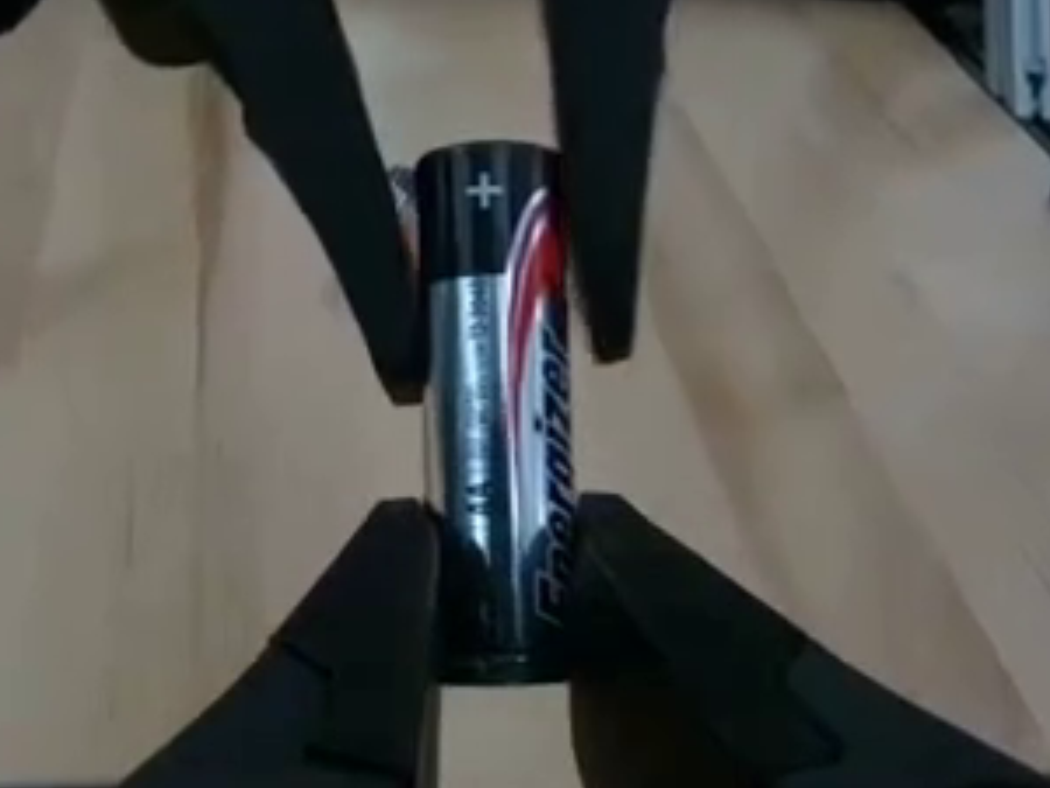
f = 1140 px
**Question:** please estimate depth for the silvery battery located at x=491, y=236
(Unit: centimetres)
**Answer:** 10.8 cm

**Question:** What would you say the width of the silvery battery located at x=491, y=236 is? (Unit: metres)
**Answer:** 0.013 m

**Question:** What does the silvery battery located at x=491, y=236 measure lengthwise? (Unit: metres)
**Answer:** 0.050 m

